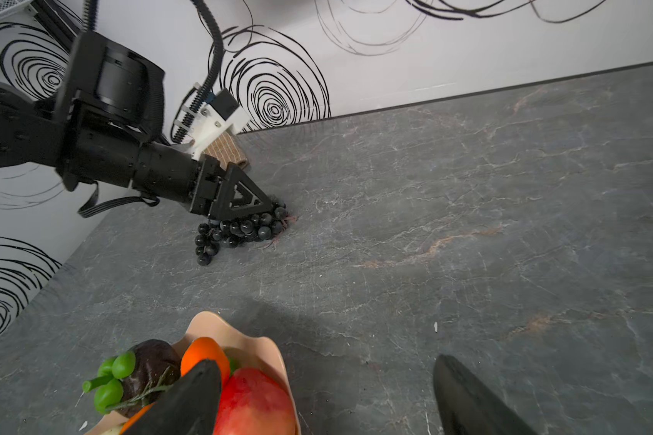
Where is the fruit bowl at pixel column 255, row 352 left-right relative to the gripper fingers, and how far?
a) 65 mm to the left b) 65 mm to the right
a
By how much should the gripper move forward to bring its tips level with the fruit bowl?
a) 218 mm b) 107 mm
b
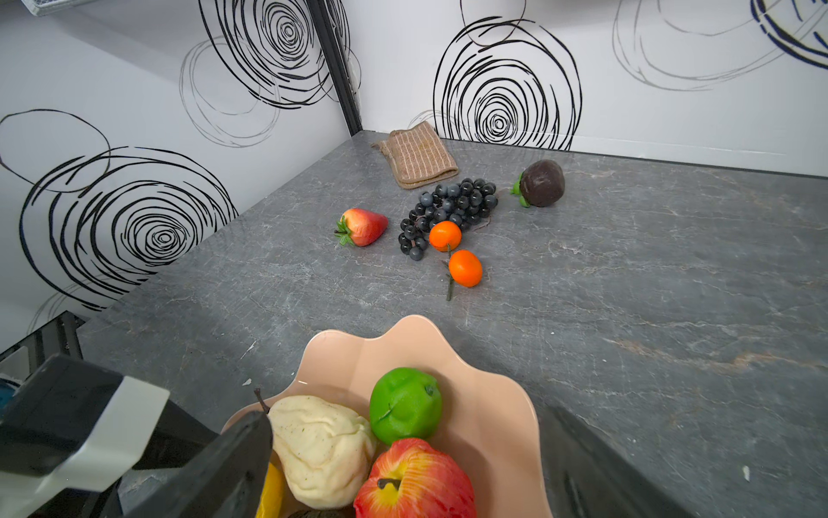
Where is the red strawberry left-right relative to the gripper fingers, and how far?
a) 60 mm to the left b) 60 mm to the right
a
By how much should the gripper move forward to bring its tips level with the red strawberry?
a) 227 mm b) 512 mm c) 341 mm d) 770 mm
c
